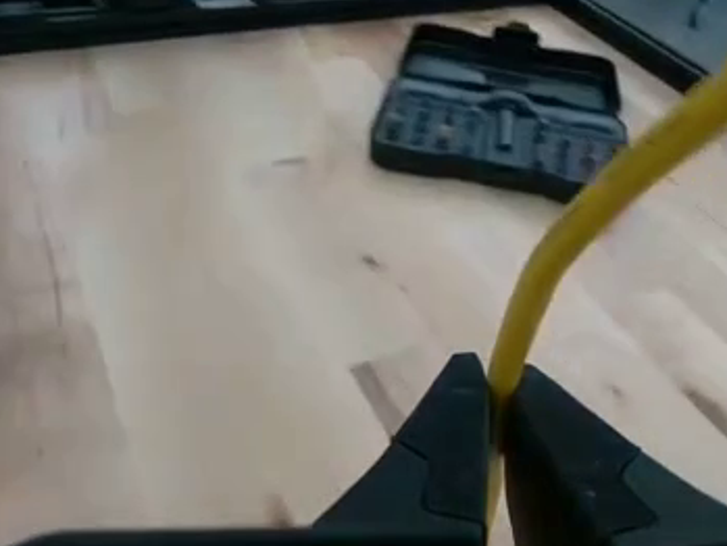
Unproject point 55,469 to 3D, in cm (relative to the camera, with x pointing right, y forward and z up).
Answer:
(-10.8, 24.8, -6.9)

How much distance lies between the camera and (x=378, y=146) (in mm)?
391

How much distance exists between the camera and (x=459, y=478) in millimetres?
67

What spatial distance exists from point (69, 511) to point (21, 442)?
0.117ft

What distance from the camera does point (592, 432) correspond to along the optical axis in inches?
3.02

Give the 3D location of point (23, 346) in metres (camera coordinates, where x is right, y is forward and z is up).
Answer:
(-0.136, 0.287, -0.030)

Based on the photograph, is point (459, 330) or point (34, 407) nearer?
point (34, 407)

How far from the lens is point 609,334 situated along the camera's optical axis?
31.3cm

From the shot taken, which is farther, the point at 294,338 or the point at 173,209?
the point at 173,209

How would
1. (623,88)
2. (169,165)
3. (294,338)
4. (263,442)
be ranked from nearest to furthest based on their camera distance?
(263,442) → (294,338) → (169,165) → (623,88)

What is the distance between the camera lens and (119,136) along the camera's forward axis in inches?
15.82

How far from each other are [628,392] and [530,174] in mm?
148

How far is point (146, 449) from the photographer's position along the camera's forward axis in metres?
0.256

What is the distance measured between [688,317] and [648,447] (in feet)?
0.290

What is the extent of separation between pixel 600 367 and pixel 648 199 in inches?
5.90

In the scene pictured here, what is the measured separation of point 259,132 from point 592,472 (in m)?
0.376

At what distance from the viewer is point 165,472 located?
0.250 metres

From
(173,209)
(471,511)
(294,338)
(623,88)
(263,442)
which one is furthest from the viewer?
(623,88)

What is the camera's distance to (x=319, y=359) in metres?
0.291

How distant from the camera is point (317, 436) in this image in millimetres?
263

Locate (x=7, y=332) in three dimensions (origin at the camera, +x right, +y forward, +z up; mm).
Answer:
(-145, 292, -24)

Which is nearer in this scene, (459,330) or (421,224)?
(459,330)
